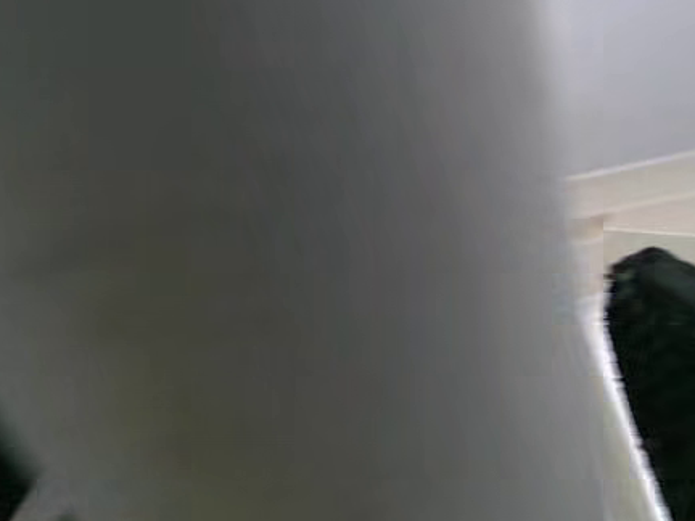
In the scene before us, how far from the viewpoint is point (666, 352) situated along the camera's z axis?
0.076 meters

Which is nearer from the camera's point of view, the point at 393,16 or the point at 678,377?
the point at 393,16

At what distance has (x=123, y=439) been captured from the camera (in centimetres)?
6.3

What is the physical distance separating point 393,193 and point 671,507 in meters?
0.050

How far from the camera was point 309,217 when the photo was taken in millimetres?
55

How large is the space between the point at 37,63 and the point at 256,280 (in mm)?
23

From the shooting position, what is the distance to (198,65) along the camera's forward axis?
1.96 inches

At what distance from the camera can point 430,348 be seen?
61mm

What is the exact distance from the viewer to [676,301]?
78 mm

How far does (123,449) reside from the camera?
0.209 ft

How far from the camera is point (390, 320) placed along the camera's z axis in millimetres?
59

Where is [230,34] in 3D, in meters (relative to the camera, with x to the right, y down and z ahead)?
(-0.009, -0.017, 0.049)

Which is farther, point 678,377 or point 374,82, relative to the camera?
point 678,377

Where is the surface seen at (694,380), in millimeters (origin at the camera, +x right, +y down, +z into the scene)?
(39, 13, 70)

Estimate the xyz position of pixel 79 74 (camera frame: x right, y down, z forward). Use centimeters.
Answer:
(-2.0, -1.4, 5.0)

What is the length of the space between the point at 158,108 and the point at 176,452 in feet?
0.103

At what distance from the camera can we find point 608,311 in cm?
9.0
